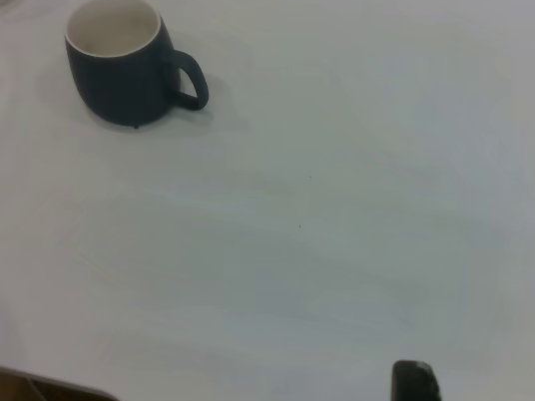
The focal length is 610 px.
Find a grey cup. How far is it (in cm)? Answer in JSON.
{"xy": [122, 65], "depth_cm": 50.3}
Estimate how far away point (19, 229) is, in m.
0.523
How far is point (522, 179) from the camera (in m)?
0.561
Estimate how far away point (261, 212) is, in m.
0.537
